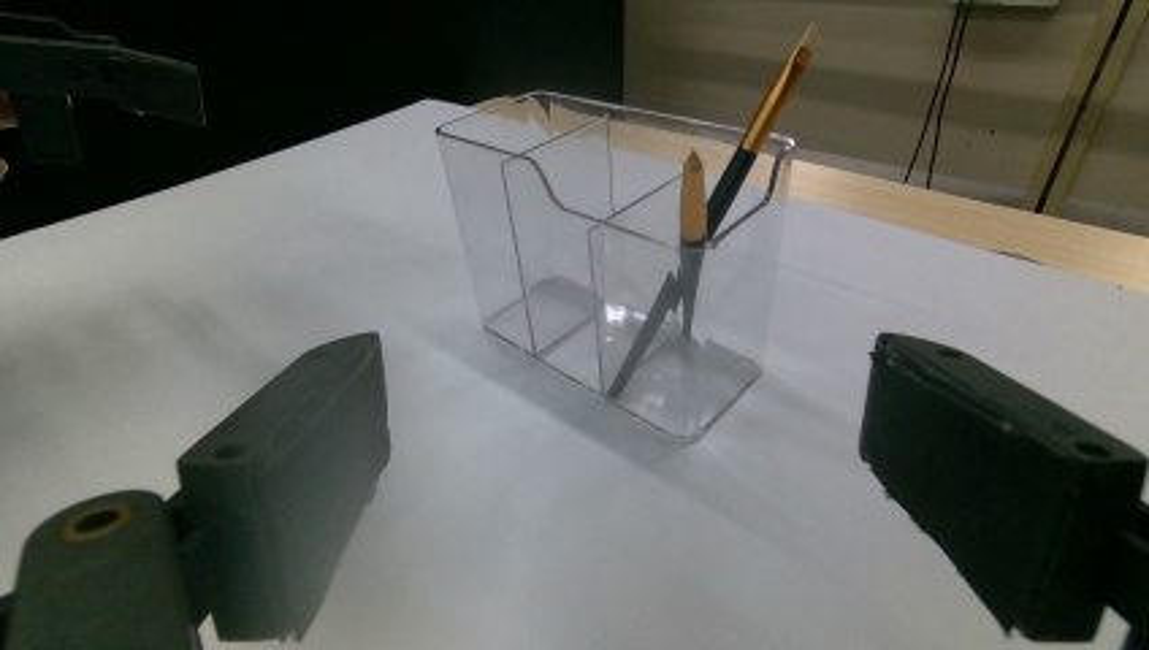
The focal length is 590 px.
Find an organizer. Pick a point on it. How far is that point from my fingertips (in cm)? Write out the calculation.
Where the fingertips would meet: at (620, 357), depth ≈ 11.2 cm
Organizer: at (559, 161), depth ≈ 23.6 cm
Forward = object depth − fingertip depth = 23.6 − 11.2 = 12.4 cm
Right of the fingertips ≈ -1.4 cm
Down from the fingertips ≈ -7.1 cm
Total distance = √(forward² + right² + down²) = √(12.4² + (-1.4)² + (-7.1)²) = 14.4 cm
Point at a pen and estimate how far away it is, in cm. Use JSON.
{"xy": [754, 136], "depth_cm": 19.5}
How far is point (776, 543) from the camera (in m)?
0.187
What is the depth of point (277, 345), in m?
0.299
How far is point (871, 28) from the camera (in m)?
1.241
